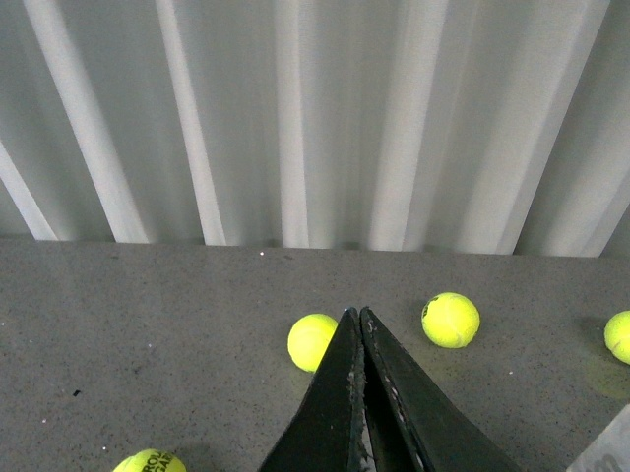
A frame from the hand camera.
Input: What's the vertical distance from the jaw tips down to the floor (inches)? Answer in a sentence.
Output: To bring its tips level with the floor, the hand must descend 12.4 inches.
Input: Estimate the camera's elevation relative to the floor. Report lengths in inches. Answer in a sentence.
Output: The camera is 15.3 inches above the floor.
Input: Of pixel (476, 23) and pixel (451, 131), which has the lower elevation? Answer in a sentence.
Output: Of pixel (476, 23) and pixel (451, 131), pixel (451, 131) is lower.
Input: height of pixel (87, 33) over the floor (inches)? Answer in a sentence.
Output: Measured up from the floor, pixel (87, 33) is at 13.1 inches.
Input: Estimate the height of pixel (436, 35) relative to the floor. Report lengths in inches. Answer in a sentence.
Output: Relative to the floor, the height of pixel (436, 35) is 13.4 inches.
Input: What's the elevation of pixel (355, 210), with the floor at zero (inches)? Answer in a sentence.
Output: Pixel (355, 210) is 2.8 inches above the floor.
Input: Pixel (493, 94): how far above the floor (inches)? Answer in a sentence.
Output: Relative to the floor, the height of pixel (493, 94) is 10.6 inches.
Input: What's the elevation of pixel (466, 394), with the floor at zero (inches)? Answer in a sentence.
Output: Pixel (466, 394) is 0.0 inches above the floor.
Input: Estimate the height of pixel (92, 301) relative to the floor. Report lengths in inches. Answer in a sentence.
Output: Relative to the floor, the height of pixel (92, 301) is 0.0 inches.
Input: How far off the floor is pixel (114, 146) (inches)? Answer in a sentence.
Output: Measured up from the floor, pixel (114, 146) is at 7.2 inches.
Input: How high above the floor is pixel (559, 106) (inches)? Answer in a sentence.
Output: Pixel (559, 106) is 10.3 inches above the floor.
